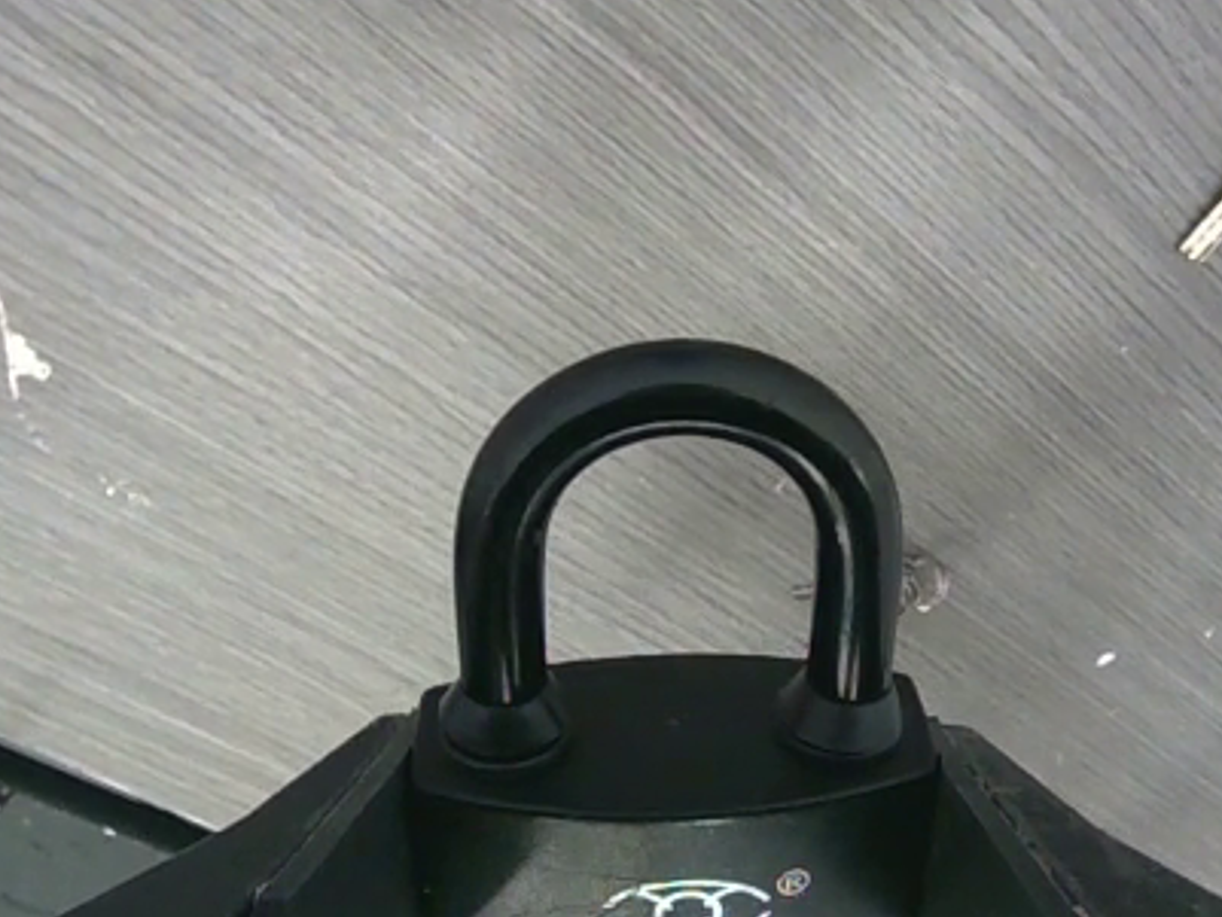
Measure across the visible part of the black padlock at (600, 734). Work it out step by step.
Real span ~ 5.2 cm
Edges: (419, 734), (930, 734)
Span in the image = 930 - 419 = 511 px
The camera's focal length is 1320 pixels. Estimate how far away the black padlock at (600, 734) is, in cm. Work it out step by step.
Distance from the camera = focal length * real span / span in the image = 1320 * 5.2 / 511 = 13.4 cm
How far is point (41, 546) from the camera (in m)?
0.30
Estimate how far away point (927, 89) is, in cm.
26.3
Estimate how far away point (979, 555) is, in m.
0.34
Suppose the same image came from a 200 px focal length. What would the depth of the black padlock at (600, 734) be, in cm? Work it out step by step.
Distance from the camera = focal length * real span / span in the image = 200 * 5.2 / 511 = 2.0 cm
